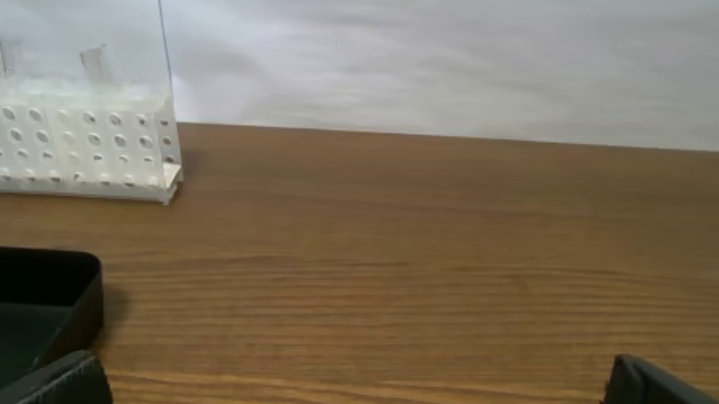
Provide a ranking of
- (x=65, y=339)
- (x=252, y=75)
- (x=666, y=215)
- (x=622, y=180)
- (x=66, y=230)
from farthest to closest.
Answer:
(x=252, y=75), (x=622, y=180), (x=666, y=215), (x=66, y=230), (x=65, y=339)

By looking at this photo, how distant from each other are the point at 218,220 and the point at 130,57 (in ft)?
0.875

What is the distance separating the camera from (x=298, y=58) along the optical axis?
588 mm

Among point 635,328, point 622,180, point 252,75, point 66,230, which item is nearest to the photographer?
point 635,328

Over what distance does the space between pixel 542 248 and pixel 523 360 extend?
140 millimetres

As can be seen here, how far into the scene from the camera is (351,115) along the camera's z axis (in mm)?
621

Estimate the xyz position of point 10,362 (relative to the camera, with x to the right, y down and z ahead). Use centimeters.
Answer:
(-20.9, 9.6, 29.7)

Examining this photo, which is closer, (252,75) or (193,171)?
(193,171)

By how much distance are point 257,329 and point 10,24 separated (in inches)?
19.00

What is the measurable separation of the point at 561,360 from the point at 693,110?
1.422 ft

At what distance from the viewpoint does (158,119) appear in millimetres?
433

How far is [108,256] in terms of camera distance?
39.4 cm

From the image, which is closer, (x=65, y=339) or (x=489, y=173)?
(x=65, y=339)

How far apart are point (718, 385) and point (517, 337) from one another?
0.409ft

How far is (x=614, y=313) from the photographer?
371 millimetres

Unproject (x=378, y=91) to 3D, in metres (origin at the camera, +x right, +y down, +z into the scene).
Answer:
(0.022, -0.128, 0.605)

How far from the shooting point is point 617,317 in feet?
1.208

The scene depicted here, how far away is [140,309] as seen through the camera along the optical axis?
1.136ft

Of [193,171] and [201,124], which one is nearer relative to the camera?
[193,171]

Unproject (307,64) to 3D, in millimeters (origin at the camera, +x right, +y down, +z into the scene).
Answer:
(-59, -155, 592)

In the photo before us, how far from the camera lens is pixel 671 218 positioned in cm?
49.5

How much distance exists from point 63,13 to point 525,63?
0.512m

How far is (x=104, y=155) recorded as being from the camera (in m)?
0.443
